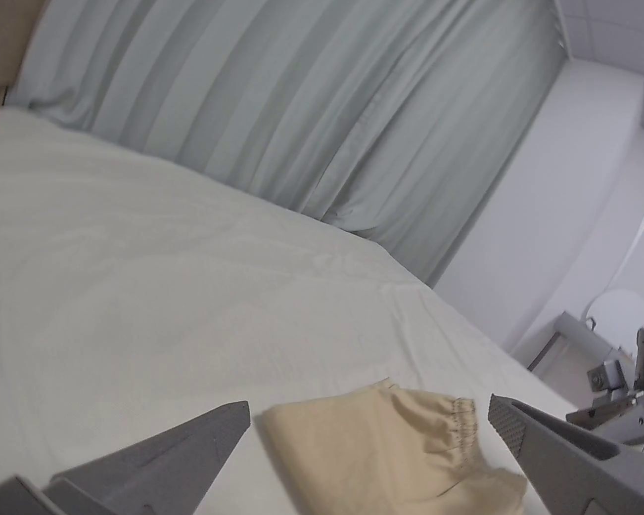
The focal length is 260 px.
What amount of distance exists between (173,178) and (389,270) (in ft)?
2.971

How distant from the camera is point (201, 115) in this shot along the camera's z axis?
899mm

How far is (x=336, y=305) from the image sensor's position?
53.7 centimetres

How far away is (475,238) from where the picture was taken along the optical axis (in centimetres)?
186.5

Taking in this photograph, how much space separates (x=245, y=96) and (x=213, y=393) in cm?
103.7

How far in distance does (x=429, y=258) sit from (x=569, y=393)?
73.62 inches

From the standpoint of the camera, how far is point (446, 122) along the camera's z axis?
1.316m

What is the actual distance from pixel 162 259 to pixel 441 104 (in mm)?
1526

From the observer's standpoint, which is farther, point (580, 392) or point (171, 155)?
point (580, 392)

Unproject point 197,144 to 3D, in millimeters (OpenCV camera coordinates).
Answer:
(-498, -446, 944)

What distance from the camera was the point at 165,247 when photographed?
41.1 cm

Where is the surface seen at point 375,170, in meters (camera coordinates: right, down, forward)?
(0.275, -0.469, 1.329)

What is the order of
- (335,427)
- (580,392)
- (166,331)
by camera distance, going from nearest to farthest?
(335,427)
(166,331)
(580,392)

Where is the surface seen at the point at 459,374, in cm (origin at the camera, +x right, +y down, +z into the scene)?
(30.2, 26.3, 48.5)

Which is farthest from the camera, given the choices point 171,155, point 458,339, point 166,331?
point 171,155

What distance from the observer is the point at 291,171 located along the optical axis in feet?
3.903

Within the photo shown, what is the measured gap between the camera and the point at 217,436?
7.1 centimetres

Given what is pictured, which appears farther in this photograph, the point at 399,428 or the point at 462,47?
the point at 462,47

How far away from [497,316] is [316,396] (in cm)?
195.0

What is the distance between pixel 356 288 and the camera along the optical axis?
2.245 feet

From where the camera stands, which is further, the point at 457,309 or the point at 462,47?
the point at 457,309

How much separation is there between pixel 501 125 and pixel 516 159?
1.270 ft

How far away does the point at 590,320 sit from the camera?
1.474 meters
